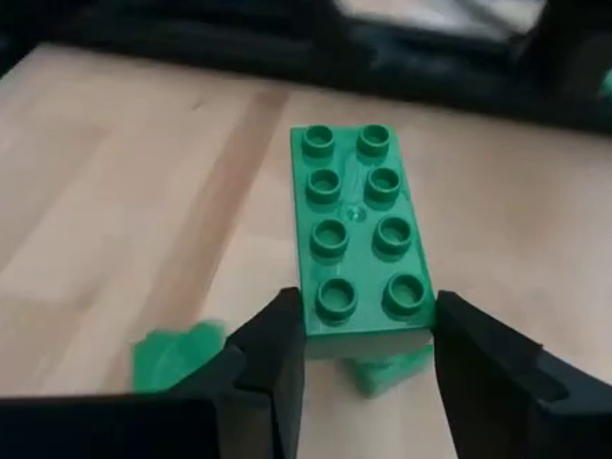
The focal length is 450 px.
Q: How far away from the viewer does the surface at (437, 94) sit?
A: 28.3 cm.
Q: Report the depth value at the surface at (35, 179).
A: 24.2 cm.
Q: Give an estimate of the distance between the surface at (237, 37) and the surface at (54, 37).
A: 12.8 cm.
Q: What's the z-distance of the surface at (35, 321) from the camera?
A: 19.2 cm.
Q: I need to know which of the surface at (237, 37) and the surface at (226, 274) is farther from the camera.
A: The surface at (237, 37).
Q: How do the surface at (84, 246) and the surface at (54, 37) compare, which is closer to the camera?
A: The surface at (84, 246).
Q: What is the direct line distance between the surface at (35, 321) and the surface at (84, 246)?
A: 4.0 cm.
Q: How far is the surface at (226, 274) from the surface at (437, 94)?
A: 18.0 cm.
